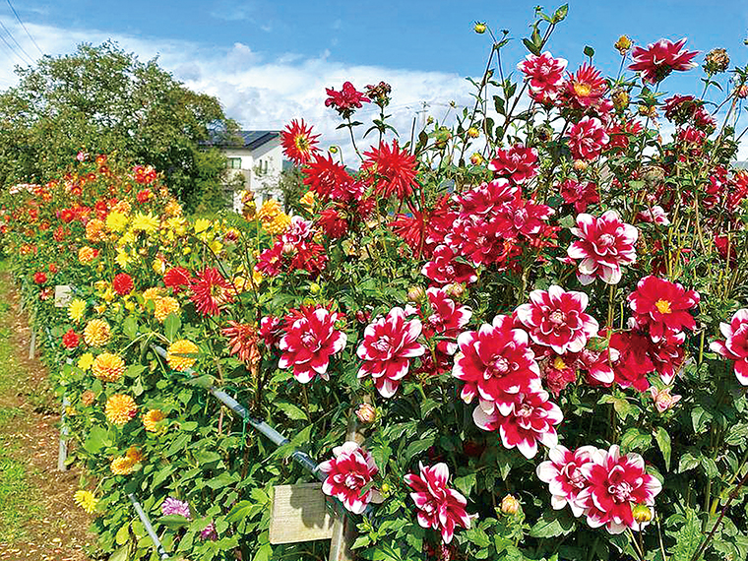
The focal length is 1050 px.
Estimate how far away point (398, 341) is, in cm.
166.5
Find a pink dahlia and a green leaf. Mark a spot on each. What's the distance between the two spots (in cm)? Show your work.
Pink dahlia: pixel (495, 365), depth ≈ 154.3 cm
Green leaf: pixel (552, 525), depth ≈ 160.5 cm
Gap across the image ≈ 26.5 cm
Depth gap = 160.5 − 154.3 = 6.2 cm
Total distance = √(gap across the image² + depth gap²) = √(26.5² + 6.2²) = 27.2 cm
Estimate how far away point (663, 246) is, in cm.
183.7
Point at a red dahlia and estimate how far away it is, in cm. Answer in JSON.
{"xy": [391, 170], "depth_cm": 191.1}
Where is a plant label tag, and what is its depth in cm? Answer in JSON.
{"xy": [300, 514], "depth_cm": 188.4}
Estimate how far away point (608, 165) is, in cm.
192.1
